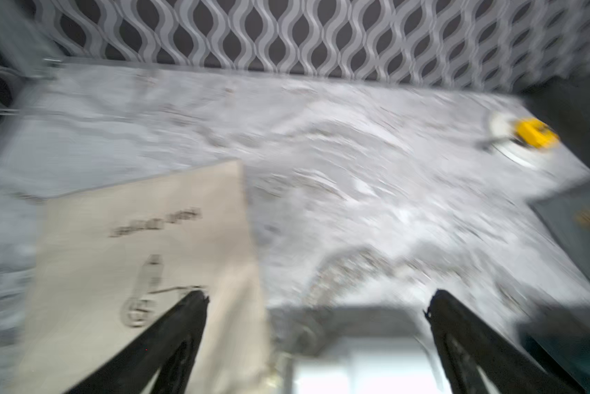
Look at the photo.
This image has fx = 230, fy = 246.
how far ahead along the gripper direction is the beige bag at pixel <145, 241>
Reply in plain English.
Around 14.3 cm to go.
Lateral shift needed to align the end effector with the beige bag at pixel <145, 241>? Reply in plain English.
19.9 cm left, approximately.
